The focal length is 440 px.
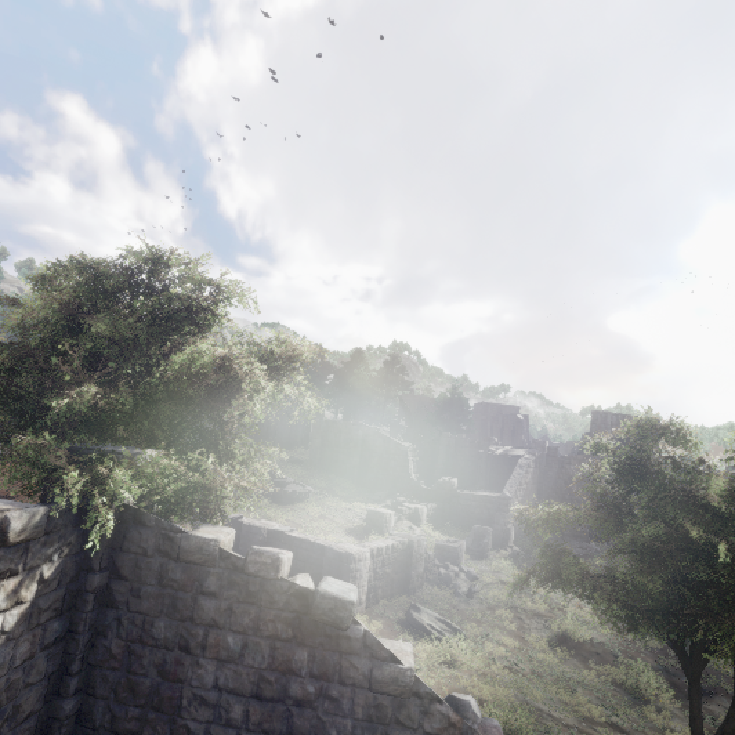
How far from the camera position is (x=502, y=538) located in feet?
104

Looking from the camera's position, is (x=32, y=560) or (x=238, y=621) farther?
(x=238, y=621)

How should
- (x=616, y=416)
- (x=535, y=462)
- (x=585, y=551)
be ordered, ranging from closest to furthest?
(x=585, y=551), (x=535, y=462), (x=616, y=416)

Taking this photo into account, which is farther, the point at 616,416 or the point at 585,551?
the point at 616,416

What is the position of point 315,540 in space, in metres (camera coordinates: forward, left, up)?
(17.88, 2.13, -7.32)

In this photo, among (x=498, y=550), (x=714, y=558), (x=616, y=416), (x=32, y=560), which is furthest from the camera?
(x=616, y=416)

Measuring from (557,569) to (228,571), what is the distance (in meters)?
9.89

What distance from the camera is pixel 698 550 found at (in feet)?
31.4

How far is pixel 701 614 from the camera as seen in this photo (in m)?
9.15

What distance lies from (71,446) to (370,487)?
34.1m

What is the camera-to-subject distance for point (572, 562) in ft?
40.3

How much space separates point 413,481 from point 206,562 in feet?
104

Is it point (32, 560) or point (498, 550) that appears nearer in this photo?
point (32, 560)

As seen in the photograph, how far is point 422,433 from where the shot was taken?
6672 cm

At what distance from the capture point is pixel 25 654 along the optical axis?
20.7ft

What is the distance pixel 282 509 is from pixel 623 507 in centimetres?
1817

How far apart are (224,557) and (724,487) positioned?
37.7 ft

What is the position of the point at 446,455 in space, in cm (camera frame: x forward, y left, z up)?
(4551, -833, -952)

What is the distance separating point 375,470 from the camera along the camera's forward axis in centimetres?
4003

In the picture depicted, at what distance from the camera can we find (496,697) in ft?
42.6

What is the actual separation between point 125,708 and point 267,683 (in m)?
2.45

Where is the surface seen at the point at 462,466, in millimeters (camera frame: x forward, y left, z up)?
(45140, -9855, -10604)

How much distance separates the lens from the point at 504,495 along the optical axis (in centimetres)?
3299
